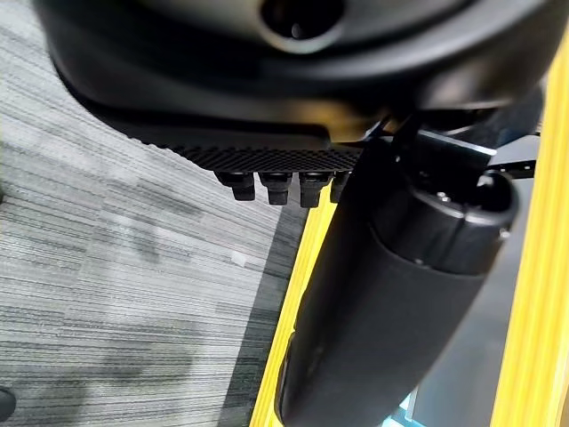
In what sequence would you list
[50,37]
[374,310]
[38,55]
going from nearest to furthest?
[50,37] < [374,310] < [38,55]

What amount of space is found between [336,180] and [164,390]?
2.155 feet

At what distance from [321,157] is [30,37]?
2.108 ft

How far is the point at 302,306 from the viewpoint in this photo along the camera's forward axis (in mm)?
82

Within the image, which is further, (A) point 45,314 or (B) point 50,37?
(A) point 45,314

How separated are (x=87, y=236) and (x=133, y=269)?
4.02 inches

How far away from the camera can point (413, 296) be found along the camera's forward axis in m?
0.064

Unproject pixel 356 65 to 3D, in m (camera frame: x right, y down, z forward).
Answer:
(0.010, -0.026, 0.045)

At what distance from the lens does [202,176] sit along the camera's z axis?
2.044 ft

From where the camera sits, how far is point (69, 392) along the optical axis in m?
0.484

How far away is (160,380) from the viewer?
581mm

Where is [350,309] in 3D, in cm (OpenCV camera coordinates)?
(1.3, 2.1, 6.7)

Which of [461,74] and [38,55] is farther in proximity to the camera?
[38,55]

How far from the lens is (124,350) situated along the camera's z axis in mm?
537

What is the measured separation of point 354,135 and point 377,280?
0.035 metres

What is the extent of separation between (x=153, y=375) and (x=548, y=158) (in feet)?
2.558

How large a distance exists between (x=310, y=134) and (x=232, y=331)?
0.706 metres

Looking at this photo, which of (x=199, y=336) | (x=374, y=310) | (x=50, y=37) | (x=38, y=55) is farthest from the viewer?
(x=199, y=336)

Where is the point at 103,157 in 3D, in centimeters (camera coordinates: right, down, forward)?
(-36.8, -12.5, 50.6)

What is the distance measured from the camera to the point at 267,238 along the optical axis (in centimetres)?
73.5

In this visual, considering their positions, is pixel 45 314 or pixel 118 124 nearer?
pixel 118 124

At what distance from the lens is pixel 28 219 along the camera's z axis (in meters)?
0.446

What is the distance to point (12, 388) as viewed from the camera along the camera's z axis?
1.424ft
